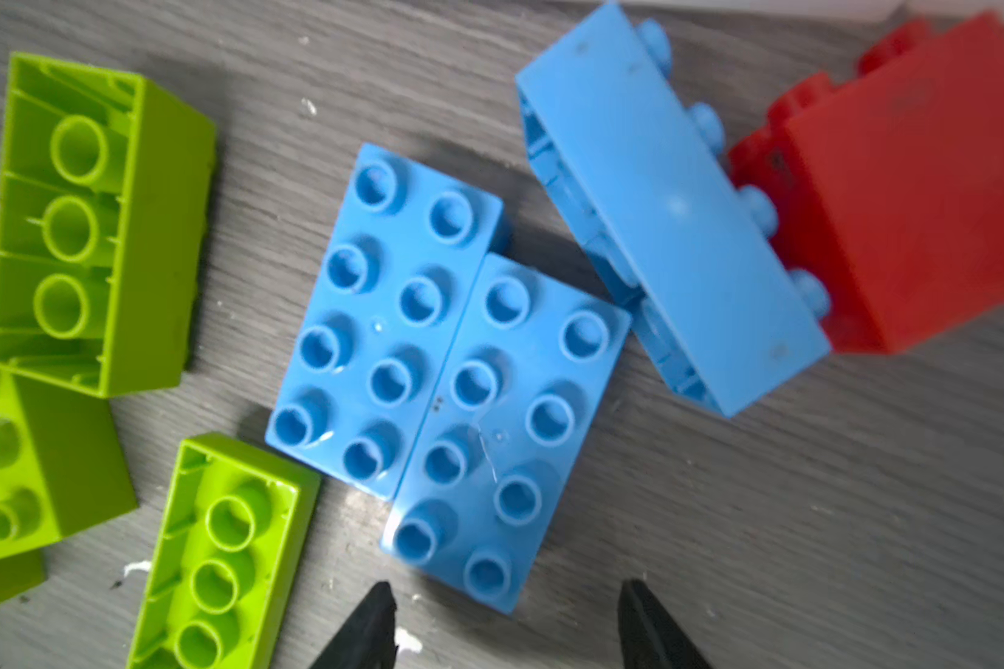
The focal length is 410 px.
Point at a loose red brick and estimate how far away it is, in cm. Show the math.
Location: (925, 189)
Opposite edges: (857, 77), (971, 319)
Span in the image = √((971 - 857)² + (319 - 77)²) = 268 px
True span ≈ 3.8 cm
Distance from the camera = focal length · true span / span in the image = 410 · 3.8 / 268 = 5.8 cm
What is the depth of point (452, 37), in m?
0.098
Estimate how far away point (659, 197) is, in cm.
6.6
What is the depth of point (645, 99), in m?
0.065
